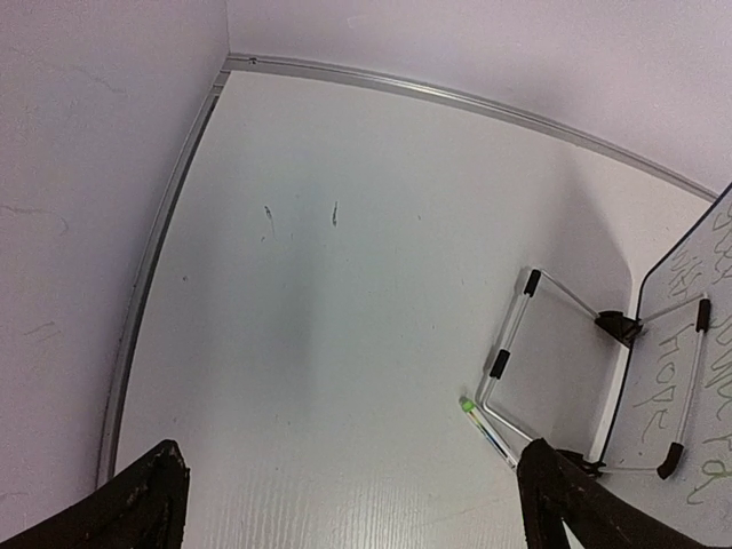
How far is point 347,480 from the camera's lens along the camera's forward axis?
0.276 m

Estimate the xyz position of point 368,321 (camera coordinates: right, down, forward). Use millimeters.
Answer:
(11, 46, 330)

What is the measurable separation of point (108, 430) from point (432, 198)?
37.8 centimetres

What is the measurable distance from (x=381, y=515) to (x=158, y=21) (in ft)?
1.493

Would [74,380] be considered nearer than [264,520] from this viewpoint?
Yes

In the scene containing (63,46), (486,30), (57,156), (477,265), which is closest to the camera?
(63,46)

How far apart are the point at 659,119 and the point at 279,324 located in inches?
24.79

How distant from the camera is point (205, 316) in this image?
0.310 m

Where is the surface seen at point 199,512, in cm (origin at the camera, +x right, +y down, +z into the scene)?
(-12.3, 19.2, 24.7)

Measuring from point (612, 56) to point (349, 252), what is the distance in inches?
17.39

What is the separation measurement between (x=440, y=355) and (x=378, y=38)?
387 mm

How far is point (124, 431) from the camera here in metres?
0.260

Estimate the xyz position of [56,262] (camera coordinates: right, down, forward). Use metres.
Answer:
(-0.196, -0.003, 0.203)

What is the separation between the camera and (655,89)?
41.2cm

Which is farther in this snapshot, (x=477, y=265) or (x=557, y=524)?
(x=477, y=265)

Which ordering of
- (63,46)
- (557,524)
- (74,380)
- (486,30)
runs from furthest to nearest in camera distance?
(486,30) > (74,380) > (63,46) > (557,524)

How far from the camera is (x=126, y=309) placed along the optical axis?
0.304 m

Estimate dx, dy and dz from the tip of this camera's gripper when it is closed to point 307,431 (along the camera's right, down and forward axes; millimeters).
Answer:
(-39, 78, 194)

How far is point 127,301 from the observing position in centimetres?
30.4

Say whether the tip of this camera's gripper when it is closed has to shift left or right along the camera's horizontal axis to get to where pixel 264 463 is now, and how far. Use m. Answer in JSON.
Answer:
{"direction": "left", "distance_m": 0.072}

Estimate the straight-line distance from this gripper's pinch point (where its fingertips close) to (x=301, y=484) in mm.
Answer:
216

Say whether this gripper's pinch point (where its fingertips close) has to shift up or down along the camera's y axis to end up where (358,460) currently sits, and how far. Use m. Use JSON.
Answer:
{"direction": "down", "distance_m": 0.101}

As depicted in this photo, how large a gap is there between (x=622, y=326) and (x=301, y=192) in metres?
0.365

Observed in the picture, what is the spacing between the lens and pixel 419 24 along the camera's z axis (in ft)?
1.352

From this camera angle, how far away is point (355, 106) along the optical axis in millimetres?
430

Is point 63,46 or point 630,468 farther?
point 630,468

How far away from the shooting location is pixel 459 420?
308 millimetres
